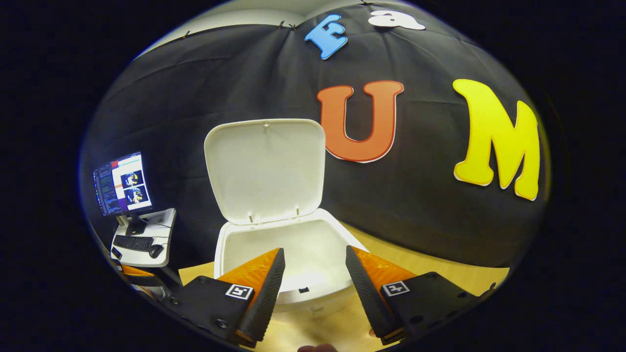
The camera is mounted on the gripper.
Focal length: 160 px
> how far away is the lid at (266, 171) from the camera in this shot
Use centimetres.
24.1
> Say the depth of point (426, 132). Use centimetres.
31.8
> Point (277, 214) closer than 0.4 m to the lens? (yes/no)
yes
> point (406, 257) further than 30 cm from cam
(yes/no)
yes
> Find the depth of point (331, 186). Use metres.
0.583
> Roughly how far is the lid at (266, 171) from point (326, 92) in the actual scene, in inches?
18.8
